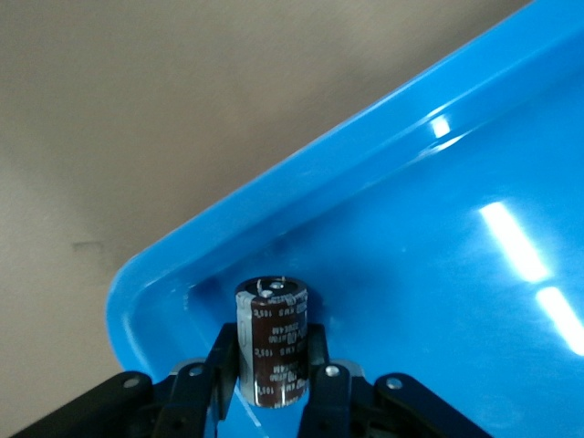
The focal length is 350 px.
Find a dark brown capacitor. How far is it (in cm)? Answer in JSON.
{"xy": [271, 328], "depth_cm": 13.5}
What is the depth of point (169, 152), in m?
0.168
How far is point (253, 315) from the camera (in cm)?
13.6
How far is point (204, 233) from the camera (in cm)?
13.4
